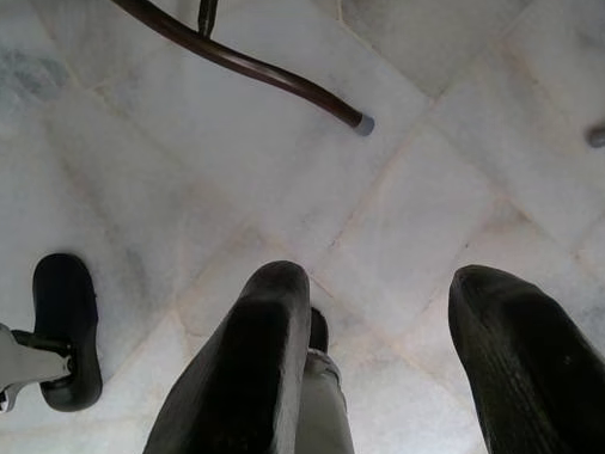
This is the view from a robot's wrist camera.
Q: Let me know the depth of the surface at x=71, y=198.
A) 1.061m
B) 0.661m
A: B
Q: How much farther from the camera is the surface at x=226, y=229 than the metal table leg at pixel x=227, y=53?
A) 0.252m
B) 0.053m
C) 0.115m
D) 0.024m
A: C
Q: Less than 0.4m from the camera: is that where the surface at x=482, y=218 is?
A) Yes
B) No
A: B
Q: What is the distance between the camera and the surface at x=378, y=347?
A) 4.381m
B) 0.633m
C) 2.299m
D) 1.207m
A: B
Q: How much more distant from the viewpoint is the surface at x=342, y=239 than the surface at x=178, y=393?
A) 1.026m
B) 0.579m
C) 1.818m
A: B
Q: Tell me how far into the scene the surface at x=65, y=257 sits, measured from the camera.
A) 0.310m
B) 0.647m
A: B
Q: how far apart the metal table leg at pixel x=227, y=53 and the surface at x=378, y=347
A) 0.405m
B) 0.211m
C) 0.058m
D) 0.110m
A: A
